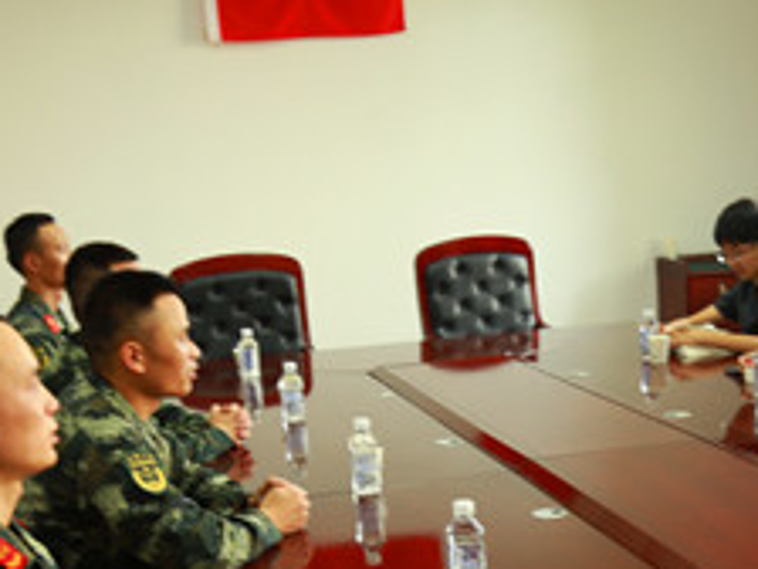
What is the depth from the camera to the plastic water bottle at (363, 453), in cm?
268.8
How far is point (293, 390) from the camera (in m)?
3.40
